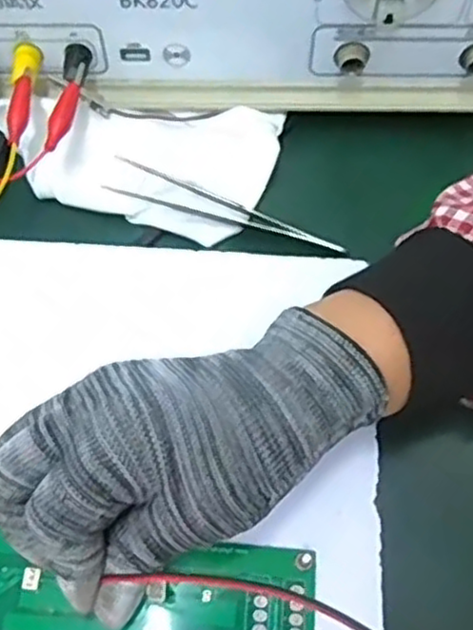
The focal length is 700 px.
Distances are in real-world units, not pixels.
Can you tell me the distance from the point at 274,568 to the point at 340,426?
6.4cm

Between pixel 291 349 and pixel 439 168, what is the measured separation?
174 mm

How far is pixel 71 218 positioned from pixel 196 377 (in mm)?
154

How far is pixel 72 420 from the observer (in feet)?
0.746

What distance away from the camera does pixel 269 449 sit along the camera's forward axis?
234 millimetres

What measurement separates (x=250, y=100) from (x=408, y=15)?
0.277ft

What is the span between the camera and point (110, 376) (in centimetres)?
23.3

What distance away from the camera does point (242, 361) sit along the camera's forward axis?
0.830ft

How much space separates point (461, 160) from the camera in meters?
0.382

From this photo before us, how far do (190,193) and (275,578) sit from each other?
0.187 metres

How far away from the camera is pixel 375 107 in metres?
0.371

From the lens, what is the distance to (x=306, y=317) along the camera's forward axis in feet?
0.887

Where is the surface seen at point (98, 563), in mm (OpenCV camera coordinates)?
(-48, 87, 236)

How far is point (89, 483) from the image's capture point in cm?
21.7

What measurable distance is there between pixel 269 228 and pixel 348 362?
113 millimetres

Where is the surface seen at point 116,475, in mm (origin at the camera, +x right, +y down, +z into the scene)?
(-39, 52, 219)

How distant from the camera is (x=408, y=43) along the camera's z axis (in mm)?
346

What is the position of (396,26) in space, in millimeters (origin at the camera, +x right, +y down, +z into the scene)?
(72, -131, 336)
